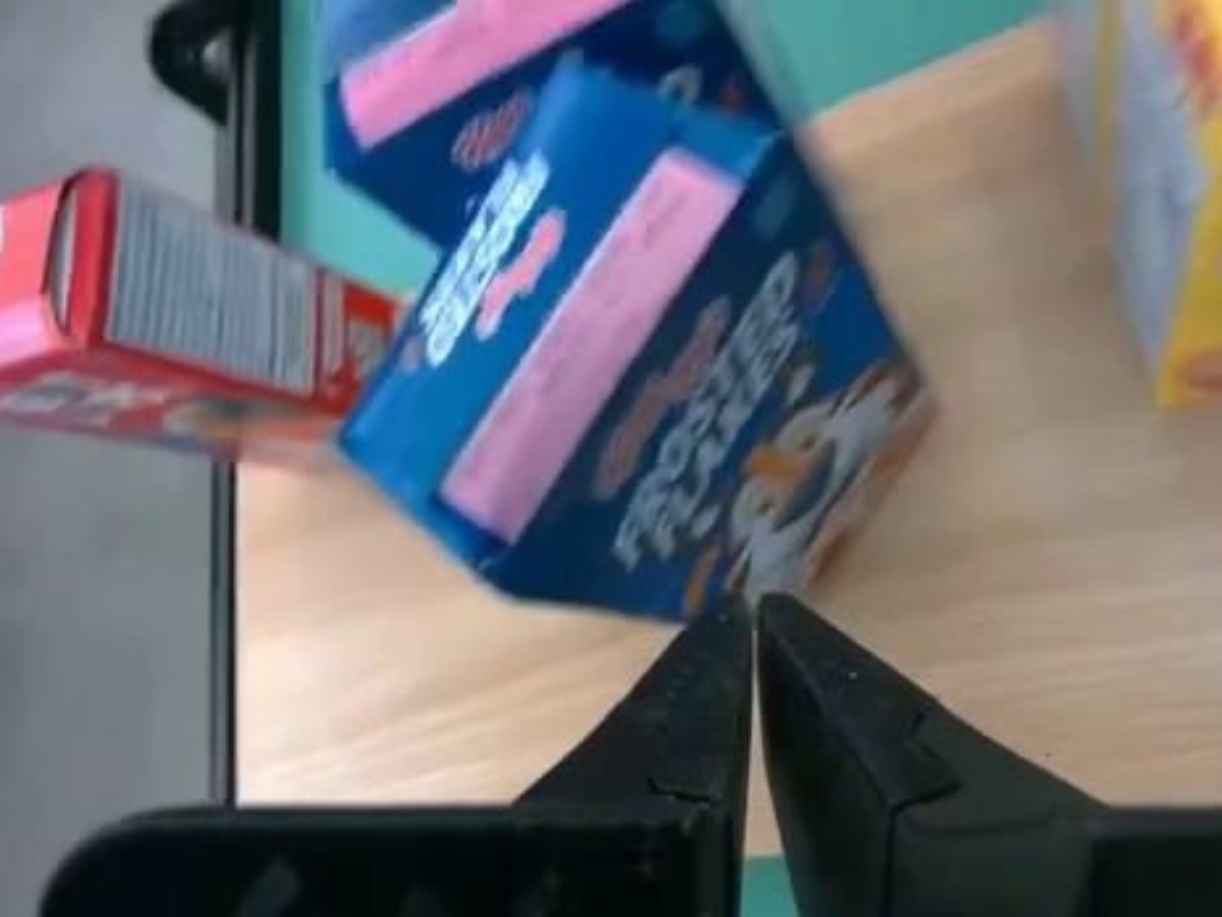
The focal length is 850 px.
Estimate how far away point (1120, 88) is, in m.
0.14
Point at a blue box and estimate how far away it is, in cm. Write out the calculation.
Pixel: (642, 419)
Endpoints: (533, 597), (796, 154)
Apparent span = sqrt((796 - 533)**2 + (597 - 154)**2) = 515 px
Real span ~ 7.0 cm
Depth = focal length * real span / apparent span = 850 * 7.0 / 515 = 11.6 cm
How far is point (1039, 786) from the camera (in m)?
0.06
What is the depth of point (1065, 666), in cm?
18.9
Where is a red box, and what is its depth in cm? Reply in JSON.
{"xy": [98, 313], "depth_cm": 17.4}
